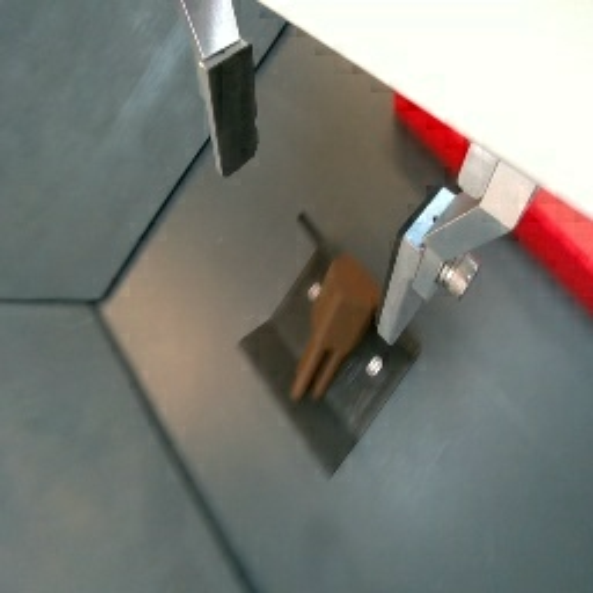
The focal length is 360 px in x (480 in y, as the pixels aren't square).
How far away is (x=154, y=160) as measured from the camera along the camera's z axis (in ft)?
1.317

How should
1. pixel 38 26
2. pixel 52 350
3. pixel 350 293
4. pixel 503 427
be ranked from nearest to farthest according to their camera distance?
pixel 350 293, pixel 503 427, pixel 38 26, pixel 52 350

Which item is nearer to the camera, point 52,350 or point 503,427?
point 503,427

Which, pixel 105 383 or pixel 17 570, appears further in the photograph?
pixel 105 383

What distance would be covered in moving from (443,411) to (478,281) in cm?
8.9

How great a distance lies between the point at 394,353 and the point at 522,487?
12.3 centimetres

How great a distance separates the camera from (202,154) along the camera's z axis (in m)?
0.416

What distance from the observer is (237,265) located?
1.258ft

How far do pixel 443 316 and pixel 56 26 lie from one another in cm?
41.9

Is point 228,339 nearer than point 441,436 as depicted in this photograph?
No

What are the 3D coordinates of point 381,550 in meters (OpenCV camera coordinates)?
(0.078, 0.162, 0.306)

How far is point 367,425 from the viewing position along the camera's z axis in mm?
317

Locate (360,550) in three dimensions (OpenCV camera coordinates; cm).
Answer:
(6.1, 16.5, 31.1)

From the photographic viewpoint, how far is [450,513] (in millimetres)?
294

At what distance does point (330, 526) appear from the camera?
321mm

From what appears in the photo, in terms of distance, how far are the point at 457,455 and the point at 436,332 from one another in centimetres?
7.8

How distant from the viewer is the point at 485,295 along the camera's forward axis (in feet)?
1.007

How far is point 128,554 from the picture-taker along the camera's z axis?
1.039 feet

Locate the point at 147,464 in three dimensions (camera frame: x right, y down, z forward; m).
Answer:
(-0.142, 0.126, 0.359)

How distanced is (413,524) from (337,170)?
0.831 feet

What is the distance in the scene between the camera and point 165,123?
394 mm

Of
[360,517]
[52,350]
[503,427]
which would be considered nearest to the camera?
[503,427]

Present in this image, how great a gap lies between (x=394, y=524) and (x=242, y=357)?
0.594 ft
